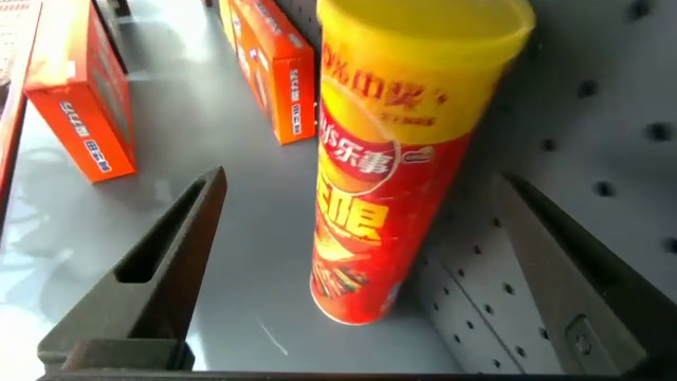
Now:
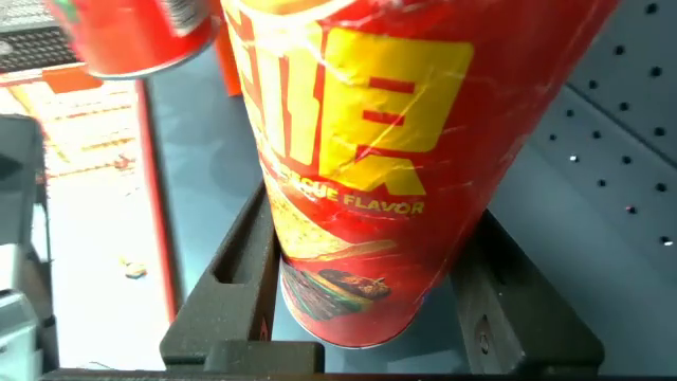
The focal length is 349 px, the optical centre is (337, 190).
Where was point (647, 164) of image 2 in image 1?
[450, 272]
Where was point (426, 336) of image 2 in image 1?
out of view
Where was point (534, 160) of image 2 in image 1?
hidden
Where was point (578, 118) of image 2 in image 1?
hidden
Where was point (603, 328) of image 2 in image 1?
out of view
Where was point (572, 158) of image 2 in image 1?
hidden
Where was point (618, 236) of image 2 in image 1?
[442, 332]
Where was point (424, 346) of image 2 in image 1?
out of view
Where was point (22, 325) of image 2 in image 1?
out of view
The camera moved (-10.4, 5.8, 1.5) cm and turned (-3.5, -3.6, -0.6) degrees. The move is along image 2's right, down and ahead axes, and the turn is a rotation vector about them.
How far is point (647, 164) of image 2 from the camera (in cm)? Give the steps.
Match in image 1: (450, 272)
Lens distortion: small
Corrected for the turn = (450, 272) rotated by (3.5, 3.6, 0.6) degrees = (472, 253)
Parallax in x = 472 - 647 = -175 px
Pixels from centre = 472 - 337 = 135 px
Depth = (focal length × move right - pixels from centre × move ahead) / parallax = (349 × (-10.4) - 135 × 1.5) / (-175) = (-3629.6 - 202.5) / (-175) = -3832.1 / (-175) = 21.9 cm
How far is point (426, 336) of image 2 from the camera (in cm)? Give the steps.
Match in image 1: out of view, so can't triangulate
Depth ≈ 20.6 cm
